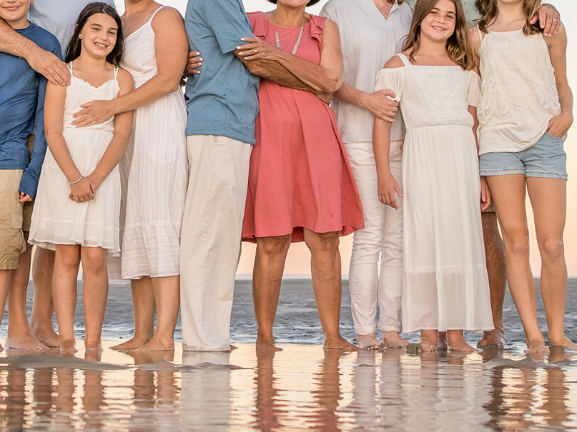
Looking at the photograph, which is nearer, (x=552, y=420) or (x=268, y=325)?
(x=552, y=420)

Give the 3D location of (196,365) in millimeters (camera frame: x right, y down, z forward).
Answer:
(-388, 633, 5169)

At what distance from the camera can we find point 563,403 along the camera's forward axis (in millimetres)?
4032

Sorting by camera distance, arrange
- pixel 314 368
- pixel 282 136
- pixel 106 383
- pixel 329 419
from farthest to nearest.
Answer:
pixel 282 136, pixel 314 368, pixel 106 383, pixel 329 419

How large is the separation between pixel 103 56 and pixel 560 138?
2310 mm

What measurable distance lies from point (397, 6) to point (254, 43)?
1.17m

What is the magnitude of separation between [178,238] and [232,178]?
40 cm

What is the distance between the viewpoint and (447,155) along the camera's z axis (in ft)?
20.9

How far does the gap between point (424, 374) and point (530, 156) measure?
163cm

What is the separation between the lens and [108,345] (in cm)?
690

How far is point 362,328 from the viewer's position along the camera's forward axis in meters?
6.56

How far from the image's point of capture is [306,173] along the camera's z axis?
6.36 metres

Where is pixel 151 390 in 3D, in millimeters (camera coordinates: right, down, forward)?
(-473, 602, 4200)

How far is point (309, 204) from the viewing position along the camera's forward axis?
249 inches

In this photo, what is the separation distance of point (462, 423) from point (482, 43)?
3294 mm

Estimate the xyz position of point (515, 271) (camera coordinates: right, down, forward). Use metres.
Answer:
(1.11, 0.27, 6.18)

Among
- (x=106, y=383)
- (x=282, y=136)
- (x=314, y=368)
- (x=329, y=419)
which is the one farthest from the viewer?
(x=282, y=136)

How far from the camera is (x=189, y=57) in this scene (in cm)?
607

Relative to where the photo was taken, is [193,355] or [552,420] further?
[193,355]

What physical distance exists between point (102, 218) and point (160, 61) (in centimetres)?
81

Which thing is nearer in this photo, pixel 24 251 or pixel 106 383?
pixel 106 383

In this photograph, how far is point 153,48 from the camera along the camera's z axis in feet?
19.7

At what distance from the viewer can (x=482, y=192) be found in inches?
257
